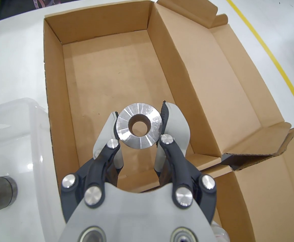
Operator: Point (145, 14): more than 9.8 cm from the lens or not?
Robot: yes
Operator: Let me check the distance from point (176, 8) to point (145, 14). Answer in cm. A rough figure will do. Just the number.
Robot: 7
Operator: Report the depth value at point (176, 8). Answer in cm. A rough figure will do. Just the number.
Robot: 24
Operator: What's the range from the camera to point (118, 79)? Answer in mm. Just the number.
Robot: 245
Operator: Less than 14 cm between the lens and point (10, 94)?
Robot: no
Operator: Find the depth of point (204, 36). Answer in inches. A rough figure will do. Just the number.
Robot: 11
